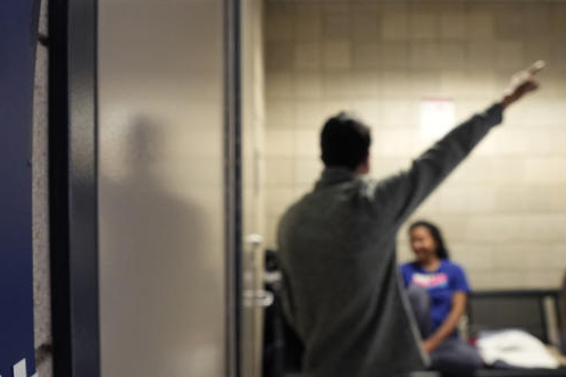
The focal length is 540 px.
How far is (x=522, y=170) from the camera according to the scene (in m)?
3.62

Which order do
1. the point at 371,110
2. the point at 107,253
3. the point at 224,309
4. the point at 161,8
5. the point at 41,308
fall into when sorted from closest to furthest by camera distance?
1. the point at 41,308
2. the point at 107,253
3. the point at 161,8
4. the point at 224,309
5. the point at 371,110

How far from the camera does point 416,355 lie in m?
1.54

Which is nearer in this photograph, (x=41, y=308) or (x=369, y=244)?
(x=41, y=308)

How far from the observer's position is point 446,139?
1531mm

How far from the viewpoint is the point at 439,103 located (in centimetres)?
357

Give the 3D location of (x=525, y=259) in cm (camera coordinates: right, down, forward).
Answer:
(152, 45, 358)

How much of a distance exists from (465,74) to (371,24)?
0.68 meters

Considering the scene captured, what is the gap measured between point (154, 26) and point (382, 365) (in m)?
1.25

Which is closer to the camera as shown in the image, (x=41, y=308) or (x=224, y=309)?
(x=41, y=308)

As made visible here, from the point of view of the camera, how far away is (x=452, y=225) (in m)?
3.55

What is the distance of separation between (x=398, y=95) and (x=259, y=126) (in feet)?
4.01

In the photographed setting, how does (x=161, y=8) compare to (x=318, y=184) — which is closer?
(x=161, y=8)

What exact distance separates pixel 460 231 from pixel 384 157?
668 millimetres

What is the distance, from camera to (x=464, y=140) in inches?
60.9

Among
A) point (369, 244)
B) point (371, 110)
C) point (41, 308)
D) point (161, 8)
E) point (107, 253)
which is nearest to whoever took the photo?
point (41, 308)

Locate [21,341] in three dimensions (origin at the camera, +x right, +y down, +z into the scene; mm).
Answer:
(-132, 77, 260)

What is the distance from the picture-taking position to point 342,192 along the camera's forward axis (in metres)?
1.47

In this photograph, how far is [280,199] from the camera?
11.5ft

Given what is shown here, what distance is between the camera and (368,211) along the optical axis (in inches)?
56.6

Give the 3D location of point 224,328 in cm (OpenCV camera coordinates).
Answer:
(-13, 31, 118)

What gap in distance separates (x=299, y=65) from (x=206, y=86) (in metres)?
2.71

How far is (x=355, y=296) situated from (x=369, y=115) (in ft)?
7.33
